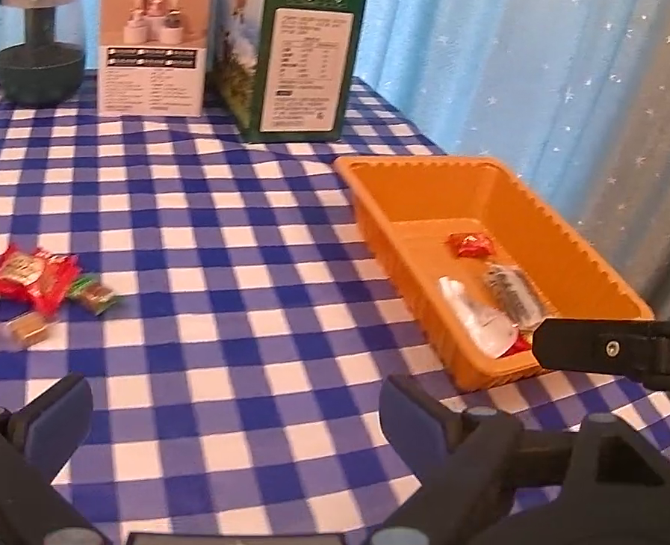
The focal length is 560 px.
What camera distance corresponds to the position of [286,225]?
53.5cm

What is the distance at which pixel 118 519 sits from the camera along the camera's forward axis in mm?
278

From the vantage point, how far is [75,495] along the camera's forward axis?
0.921 feet

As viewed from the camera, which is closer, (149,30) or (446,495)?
(446,495)

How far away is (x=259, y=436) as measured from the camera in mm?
349

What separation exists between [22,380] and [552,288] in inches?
18.69

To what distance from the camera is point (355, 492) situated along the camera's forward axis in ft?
1.091

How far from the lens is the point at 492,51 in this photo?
957 millimetres

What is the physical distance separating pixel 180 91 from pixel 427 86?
20.85 inches

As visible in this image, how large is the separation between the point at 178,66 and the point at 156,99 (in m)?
0.050

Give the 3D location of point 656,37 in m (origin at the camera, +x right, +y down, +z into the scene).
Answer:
(0.719, -0.482, 0.982)

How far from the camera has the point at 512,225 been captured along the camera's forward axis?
582mm

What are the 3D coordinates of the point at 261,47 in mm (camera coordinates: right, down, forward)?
(-74, -246, 572)

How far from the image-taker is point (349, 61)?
62.8cm

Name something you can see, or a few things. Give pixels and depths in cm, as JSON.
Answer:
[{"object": "green candy", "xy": [97, 294], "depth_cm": 39.3}, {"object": "white box", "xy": [155, 48], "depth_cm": 60.5}, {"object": "dark jar", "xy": [41, 40], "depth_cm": 58.7}, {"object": "brown candy", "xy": [28, 330], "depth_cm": 35.0}, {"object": "blue checked cloth", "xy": [178, 223], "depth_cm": 49.5}, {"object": "orange tray", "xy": [409, 182], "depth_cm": 56.4}]

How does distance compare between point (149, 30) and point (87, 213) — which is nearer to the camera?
point (87, 213)

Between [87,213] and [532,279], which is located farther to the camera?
[532,279]

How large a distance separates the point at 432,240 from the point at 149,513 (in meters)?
0.386
